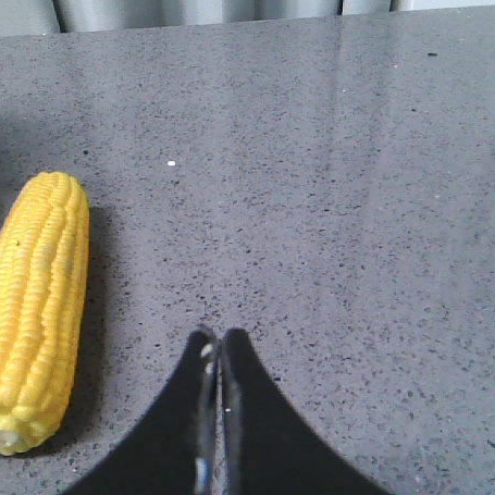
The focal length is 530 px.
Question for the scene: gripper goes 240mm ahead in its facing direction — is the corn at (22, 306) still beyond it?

No

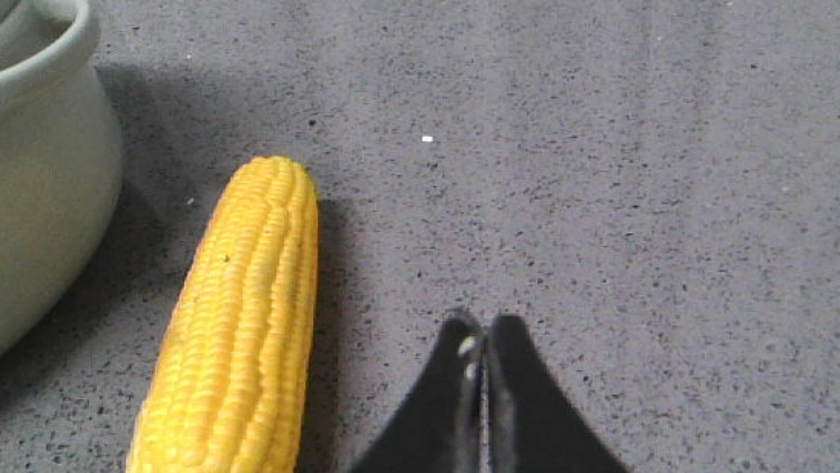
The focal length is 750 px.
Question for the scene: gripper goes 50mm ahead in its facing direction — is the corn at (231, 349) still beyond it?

Yes

